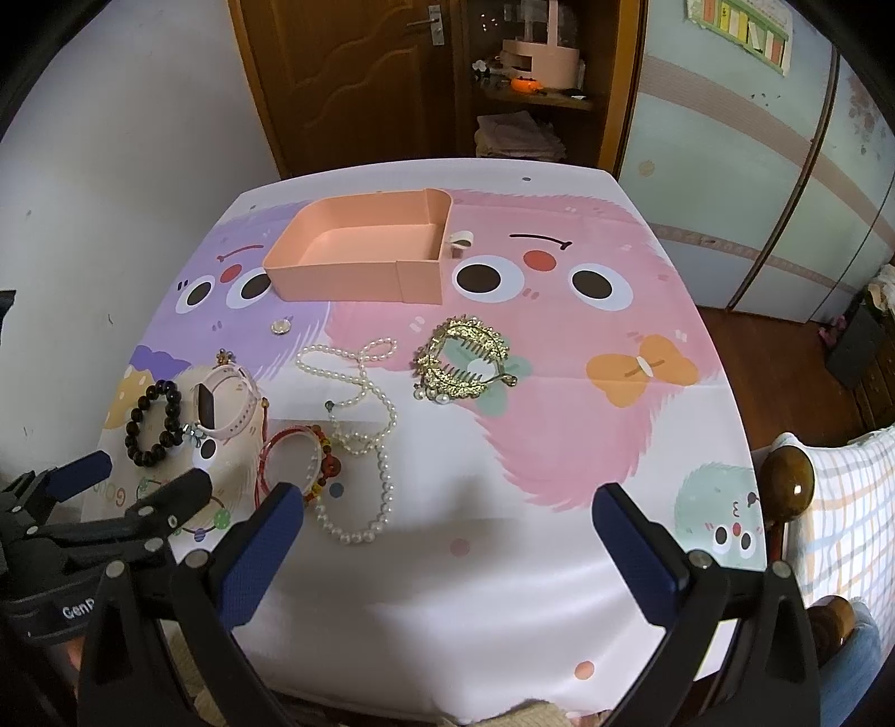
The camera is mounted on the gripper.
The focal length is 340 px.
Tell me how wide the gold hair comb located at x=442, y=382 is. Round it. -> About 3 in.
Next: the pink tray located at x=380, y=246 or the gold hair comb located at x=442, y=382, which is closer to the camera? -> The gold hair comb.
